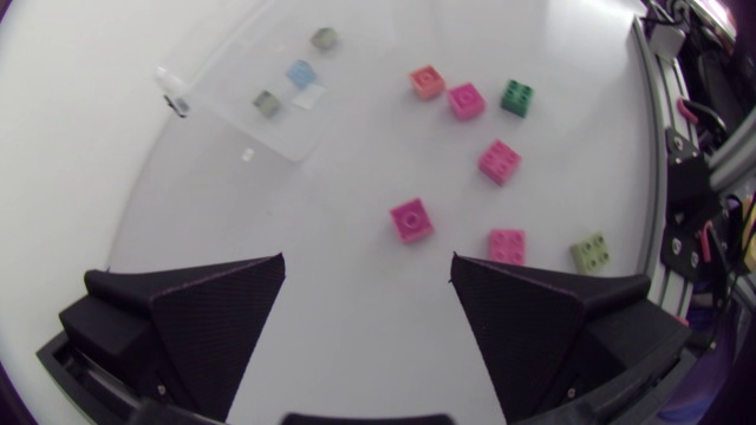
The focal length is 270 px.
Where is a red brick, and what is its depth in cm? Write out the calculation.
Position in the image: (411, 221)
Opposite edges: (403, 203), (419, 240)
Size in the image = √((419 - 403)² + (240 - 203)²) = 40 px
Real size ≈ 3.7 cm
Distance from the camera = focal length × real size / size in the image = 270 × 3.7 / 40 = 25.0 cm
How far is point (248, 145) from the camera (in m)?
0.368
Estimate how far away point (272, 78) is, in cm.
21.2
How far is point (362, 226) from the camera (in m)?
0.270
